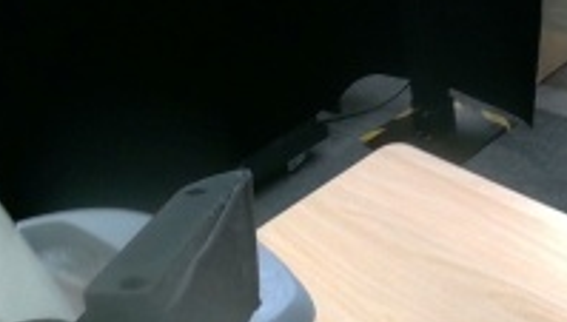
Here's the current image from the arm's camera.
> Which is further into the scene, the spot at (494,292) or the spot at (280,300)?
spot at (494,292)
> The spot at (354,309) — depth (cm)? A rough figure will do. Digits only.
50
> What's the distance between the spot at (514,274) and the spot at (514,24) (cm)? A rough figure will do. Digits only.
110
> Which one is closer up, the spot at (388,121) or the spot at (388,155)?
spot at (388,155)
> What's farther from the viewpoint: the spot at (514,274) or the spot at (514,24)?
spot at (514,24)
